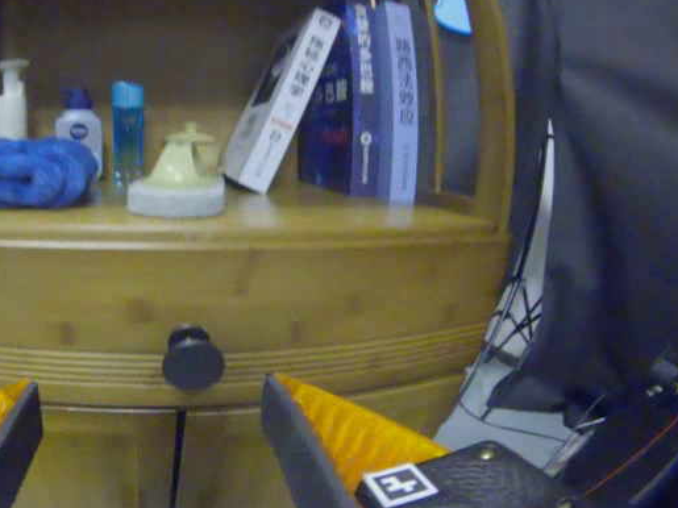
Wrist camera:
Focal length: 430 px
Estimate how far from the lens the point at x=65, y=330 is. 23.5 centimetres
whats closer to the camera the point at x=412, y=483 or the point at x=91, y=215 The point at x=412, y=483
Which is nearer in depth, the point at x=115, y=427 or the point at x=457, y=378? The point at x=115, y=427
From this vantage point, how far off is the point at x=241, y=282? 27.4 centimetres
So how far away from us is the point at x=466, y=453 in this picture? 9.7 centimetres
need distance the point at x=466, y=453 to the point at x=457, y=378 31.7 centimetres
